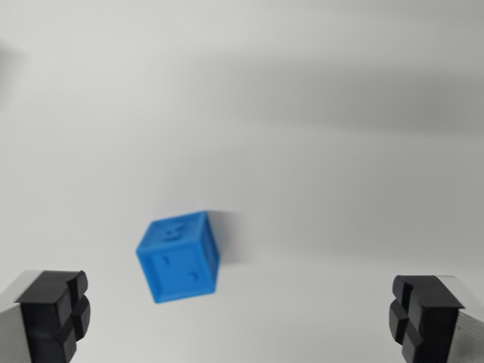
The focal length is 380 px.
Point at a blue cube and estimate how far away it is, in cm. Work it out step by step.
Position in the image: (177, 252)
Endpoints: (170, 218), (186, 297)
Apparent size = √((186 - 170)² + (297 - 218)²) = 81 px
Actual size ≈ 7.2 cm
Depth = focal length · actual size / apparent size = 380 · 7.2 / 81 = 33.8 cm
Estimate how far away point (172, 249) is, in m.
0.312
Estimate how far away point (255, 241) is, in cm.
36.5
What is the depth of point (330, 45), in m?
0.303
